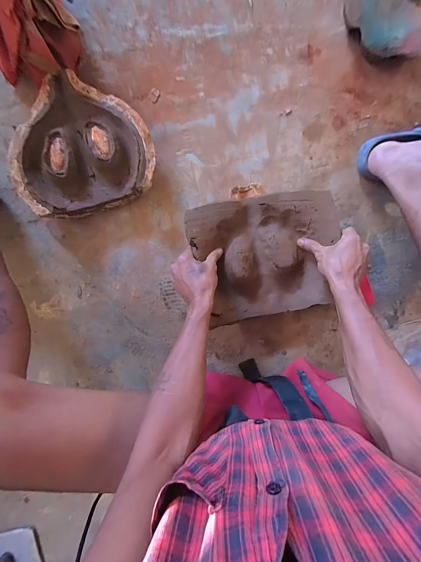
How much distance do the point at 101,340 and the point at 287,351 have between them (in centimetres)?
43.9

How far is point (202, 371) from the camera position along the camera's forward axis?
369 mm

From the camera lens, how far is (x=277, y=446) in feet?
0.817

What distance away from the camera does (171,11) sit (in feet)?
1.625

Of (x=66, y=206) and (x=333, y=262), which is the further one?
(x=66, y=206)

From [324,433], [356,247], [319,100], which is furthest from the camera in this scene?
[319,100]

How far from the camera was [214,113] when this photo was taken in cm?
52.3

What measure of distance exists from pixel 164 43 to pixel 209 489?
0.747 m

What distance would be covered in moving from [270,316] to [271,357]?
98mm

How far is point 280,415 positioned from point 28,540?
69.9 centimetres

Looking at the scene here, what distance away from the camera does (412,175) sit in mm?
428

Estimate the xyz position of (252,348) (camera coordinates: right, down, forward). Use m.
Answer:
(0.098, 0.158, 0.567)

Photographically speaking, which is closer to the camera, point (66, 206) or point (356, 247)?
point (356, 247)

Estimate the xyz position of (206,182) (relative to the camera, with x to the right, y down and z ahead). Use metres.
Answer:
(-0.009, -0.219, 0.537)

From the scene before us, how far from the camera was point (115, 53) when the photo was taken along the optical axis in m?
0.507

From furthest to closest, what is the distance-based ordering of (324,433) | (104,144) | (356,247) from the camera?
1. (104,144)
2. (356,247)
3. (324,433)

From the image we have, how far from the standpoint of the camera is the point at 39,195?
0.468 m

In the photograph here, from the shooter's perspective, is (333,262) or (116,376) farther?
(116,376)

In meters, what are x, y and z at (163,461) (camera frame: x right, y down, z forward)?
(-0.056, 0.214, 0.285)

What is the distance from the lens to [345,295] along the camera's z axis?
393mm

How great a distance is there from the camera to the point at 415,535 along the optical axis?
16.4cm

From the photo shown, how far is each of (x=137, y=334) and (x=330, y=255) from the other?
1.445ft

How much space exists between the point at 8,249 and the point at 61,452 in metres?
0.422
